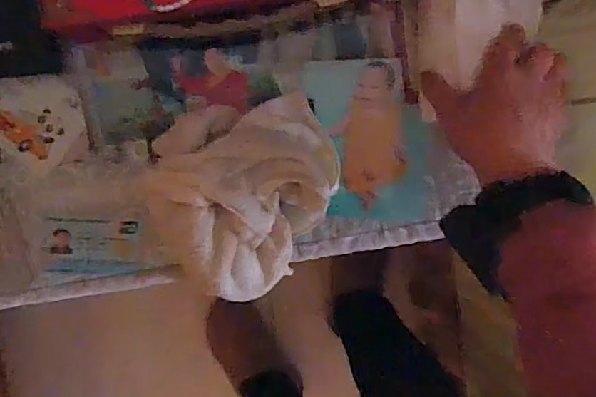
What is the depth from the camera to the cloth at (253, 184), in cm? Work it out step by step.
Edges: (228, 107), (228, 301)
Actual size across the view ≈ 16.3 cm
Size in pixels = 301 − 107 = 194 px
Focal length ≈ 510 px
Depth = focal length × actual size / size in pixels = 510 × 16.3 / 194 = 42.9 cm
